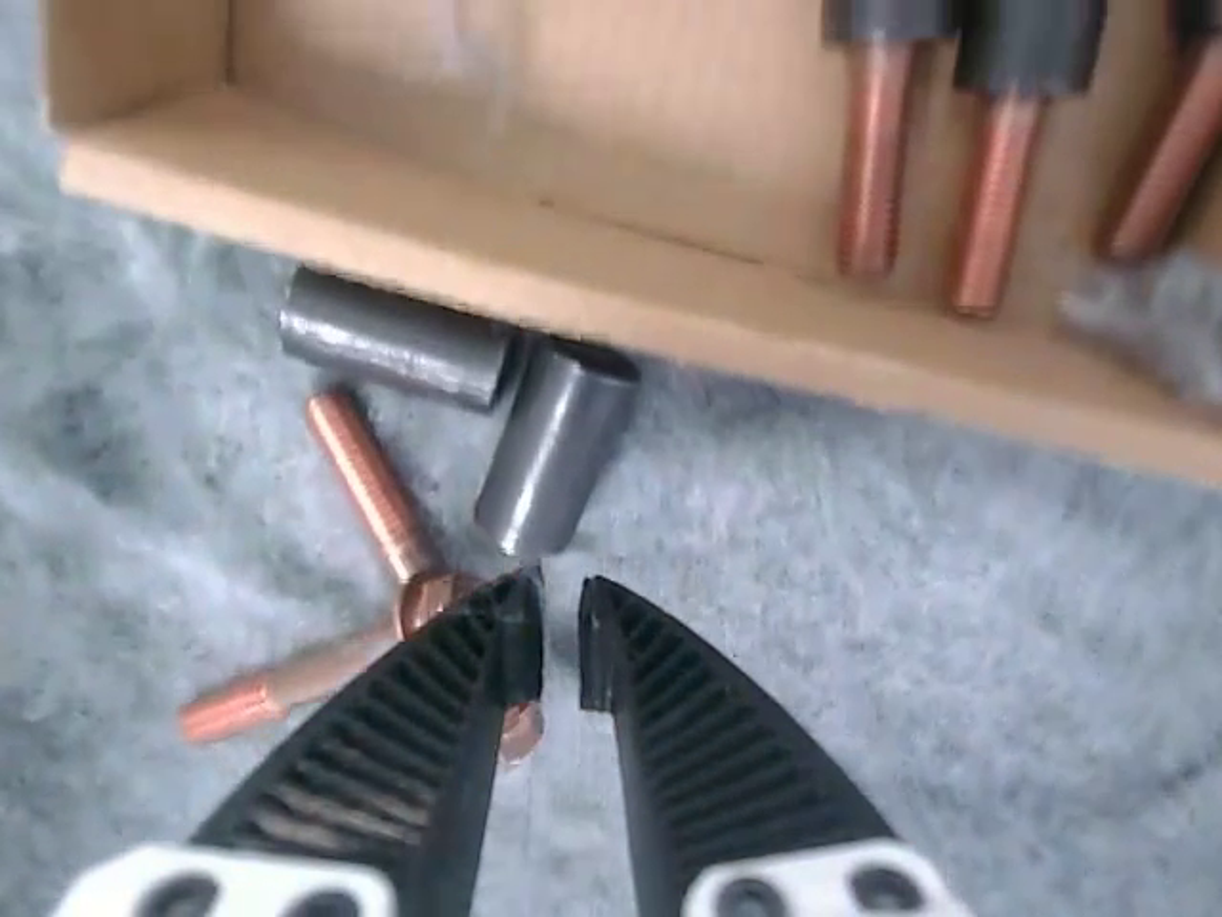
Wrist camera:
1. Estimate how far from the lens the cardboard box at (x=613, y=172) is. A rough figure will do.
About 0.14 metres.
2. Give me a length estimate for the copper bolt at (x=1012, y=123). A rough figure will do.
About 0.03 metres.
